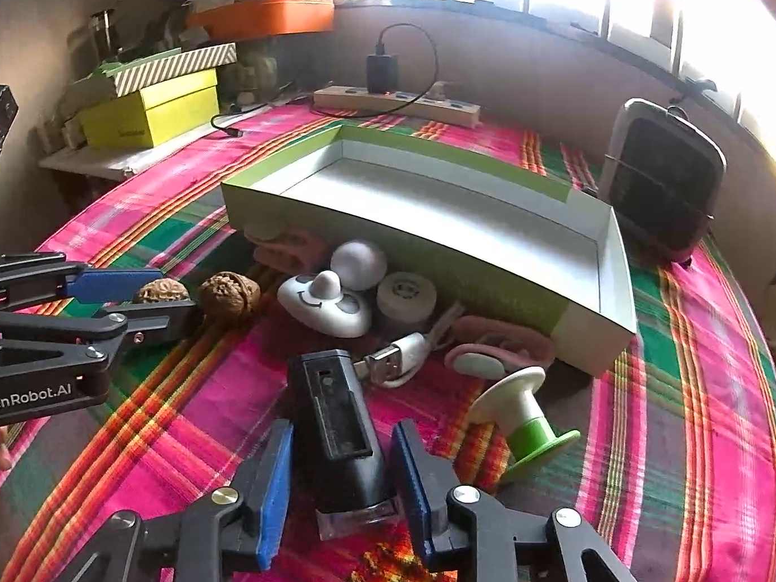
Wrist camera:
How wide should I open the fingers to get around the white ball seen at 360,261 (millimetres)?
24 millimetres, roughly.
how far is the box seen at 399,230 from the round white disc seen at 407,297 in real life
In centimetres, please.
Best guess: 3.1 centimetres.
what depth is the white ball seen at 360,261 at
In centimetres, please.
Approximately 14.9 centimetres.
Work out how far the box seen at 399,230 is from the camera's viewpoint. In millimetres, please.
The box seen at 399,230 sits about 150 millimetres away.
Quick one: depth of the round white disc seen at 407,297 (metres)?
0.149 metres or so.
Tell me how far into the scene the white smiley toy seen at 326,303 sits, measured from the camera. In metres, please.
0.143 metres, roughly.
